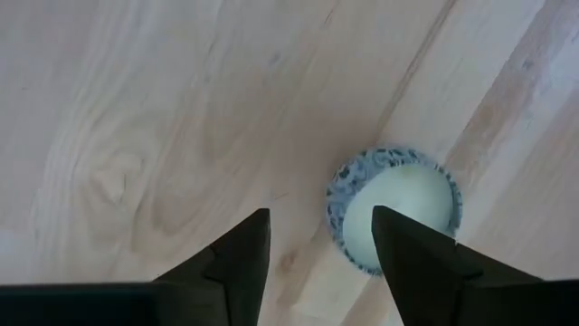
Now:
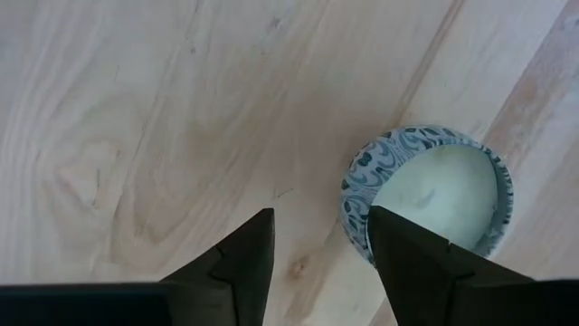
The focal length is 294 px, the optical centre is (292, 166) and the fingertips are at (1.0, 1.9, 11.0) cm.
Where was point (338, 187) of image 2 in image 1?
[323, 193]
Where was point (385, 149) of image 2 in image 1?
[361, 165]
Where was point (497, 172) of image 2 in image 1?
[451, 187]
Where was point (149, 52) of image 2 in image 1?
[172, 80]
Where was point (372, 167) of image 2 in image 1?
[349, 180]
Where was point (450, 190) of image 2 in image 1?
[412, 201]
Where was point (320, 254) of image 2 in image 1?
[307, 249]
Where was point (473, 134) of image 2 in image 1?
[437, 153]
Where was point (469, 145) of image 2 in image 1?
[425, 165]
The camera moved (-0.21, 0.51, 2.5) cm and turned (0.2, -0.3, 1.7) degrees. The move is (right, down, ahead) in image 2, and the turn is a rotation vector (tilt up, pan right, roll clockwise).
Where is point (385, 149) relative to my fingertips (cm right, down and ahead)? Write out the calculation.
In image 1: (361, 165)
Lens distortion: small
Corrected for the turn = (361, 165) rotated by (-0.2, 0.3, -1.7) degrees = (363, 164)
Disparity in x = 363 - 385 = -22 px
Pixels from centre = 363 - 292 = 71 px
Depth = (focal length * move right - pixels from centre * move ahead) / disparity = (294 * (-0.21) - 71 * 2.5) / (-22) = (-61.74 - 177.5) / (-22) = -239.24 / (-22) = 10.9 cm
Right of the camera = (x - centre x) * depth / focal length = (385 - 292) * 10.9 / 294 = 3.4 cm
Down from the camera = (y - centre y) * depth / focal length = (149 - 166) * 10.9 / 294 = -0.6 cm
Offset = (right, down, depth) - fingertips = (3.4, -0.6, 10.9) - (1.0, 1.9, 11.0) = (2.4, -2.5, -0.1) cm
Between the fingers? no
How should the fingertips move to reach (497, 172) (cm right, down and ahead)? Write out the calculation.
In image 1: (451, 187)
Lens distortion: small
Corrected for the turn = (451, 187) rotated by (-0.2, 0.3, -1.7) degrees = (454, 183)
Disparity in x = 454 - 497 = -43 px
Pixels from centre = 454 - 292 = 162 px
Depth = (focal length * move right - pixels from centre * move ahead) / disparity = (294 * (-0.21) - 162 * 2.5) / (-43) = (-61.74 - 405) / (-43) = -466.74 / (-43) = 10.9 cm
Right of the camera = (x - centre x) * depth / focal length = (497 - 292) * 10.9 / 294 = 7.6 cm
Down from the camera = (y - centre y) * depth / focal length = (172 - 166) * 10.9 / 294 = 0.2 cm
Offset = (right, down, depth) - fingertips = (7.6, 0.2, 10.9) - (1.0, 1.9, 11.0) = (6.6, -1.7, -0.1) cm
Between the fingers? no
